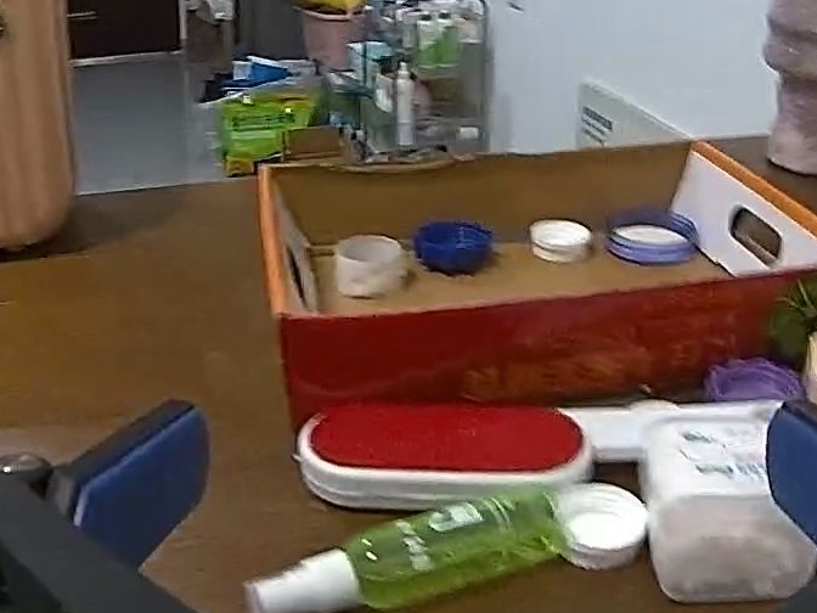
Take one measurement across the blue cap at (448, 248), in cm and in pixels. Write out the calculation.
Real size ≈ 5.6 cm
Opposite edges: (411, 248), (492, 248)
Apparent size = 492 − 411 = 81 px
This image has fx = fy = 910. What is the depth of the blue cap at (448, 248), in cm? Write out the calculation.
Depth = focal length × real size ÷ apparent size = 910 × 5.6 ÷ 81 = 62.9 cm
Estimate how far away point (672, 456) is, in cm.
36.8
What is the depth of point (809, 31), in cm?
80.0
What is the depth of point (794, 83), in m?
0.84
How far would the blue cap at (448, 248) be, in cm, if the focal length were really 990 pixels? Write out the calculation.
Depth = focal length × real size ÷ apparent size = 990 × 5.6 ÷ 81 = 68.4 cm
